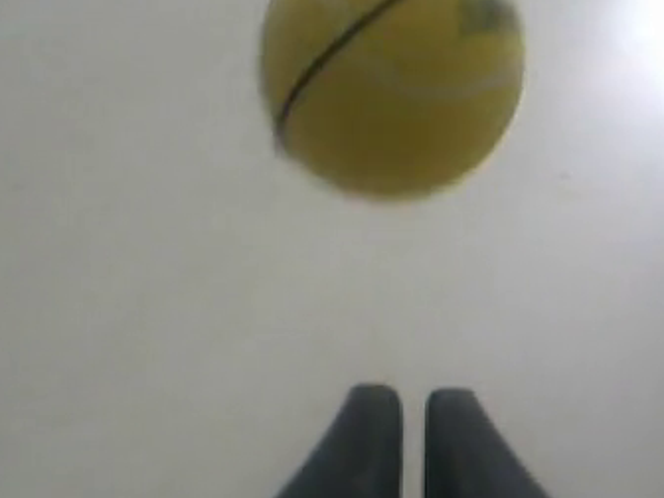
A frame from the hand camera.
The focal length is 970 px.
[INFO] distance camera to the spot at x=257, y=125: 470 mm.
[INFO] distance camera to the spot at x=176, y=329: 376 mm.
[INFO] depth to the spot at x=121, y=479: 329 mm.
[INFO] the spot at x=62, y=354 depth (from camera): 365 mm.
